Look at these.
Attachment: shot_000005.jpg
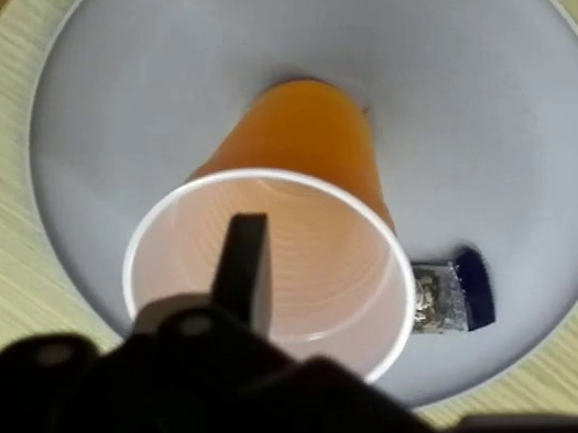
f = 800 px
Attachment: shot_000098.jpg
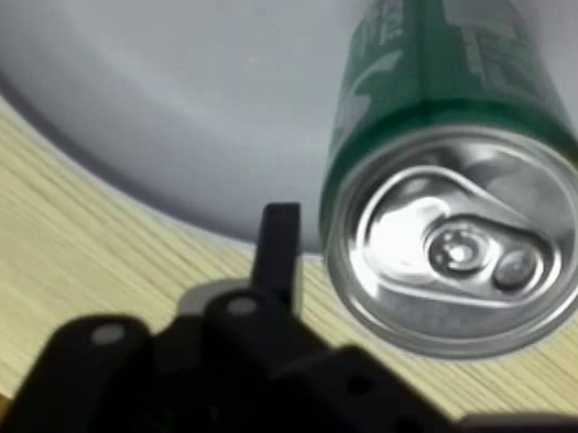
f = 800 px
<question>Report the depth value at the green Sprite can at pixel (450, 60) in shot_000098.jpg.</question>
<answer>6.5 inches</answer>
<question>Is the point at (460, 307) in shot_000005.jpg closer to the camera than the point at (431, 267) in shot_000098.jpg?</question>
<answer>no</answer>
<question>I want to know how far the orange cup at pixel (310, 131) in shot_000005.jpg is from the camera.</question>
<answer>11.0 inches</answer>
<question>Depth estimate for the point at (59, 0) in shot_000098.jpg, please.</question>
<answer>9.8 inches</answer>
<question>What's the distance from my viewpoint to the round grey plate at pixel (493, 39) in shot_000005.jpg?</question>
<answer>12.7 inches</answer>
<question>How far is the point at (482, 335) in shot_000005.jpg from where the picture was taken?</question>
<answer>15.7 inches</answer>
